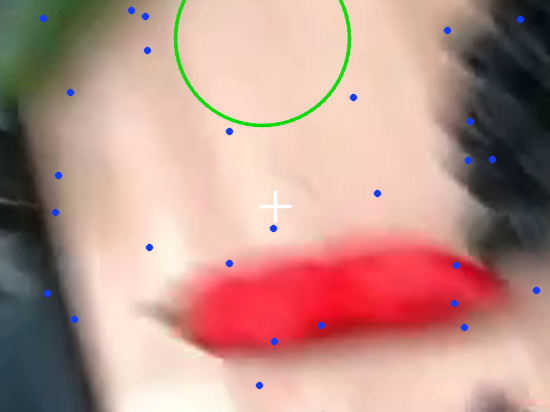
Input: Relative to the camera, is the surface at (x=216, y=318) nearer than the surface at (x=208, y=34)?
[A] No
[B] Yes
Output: B
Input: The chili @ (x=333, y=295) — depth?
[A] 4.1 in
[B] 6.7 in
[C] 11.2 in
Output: C
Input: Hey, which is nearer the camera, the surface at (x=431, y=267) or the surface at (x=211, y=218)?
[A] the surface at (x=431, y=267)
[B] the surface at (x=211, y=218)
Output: A
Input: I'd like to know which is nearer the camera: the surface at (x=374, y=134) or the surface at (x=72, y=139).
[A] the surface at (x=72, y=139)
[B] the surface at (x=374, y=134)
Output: B
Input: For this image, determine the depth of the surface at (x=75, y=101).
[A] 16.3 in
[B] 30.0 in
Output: A
